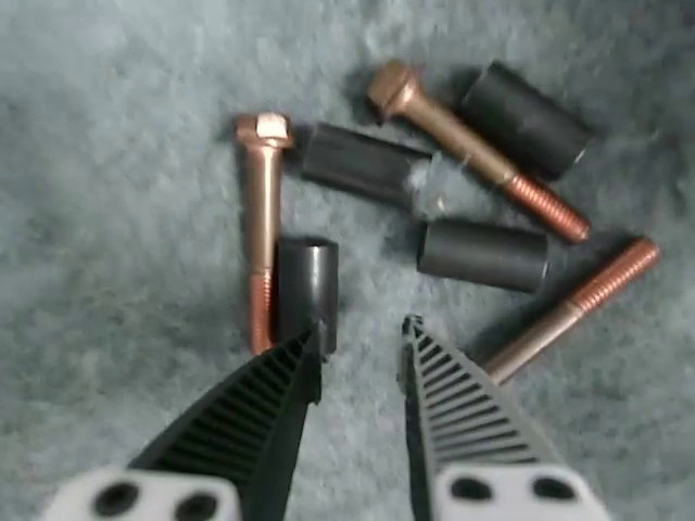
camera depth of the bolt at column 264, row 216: 145 mm
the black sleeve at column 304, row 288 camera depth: 142 mm
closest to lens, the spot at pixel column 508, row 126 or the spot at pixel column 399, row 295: The spot at pixel column 508, row 126
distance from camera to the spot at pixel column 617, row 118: 137 mm
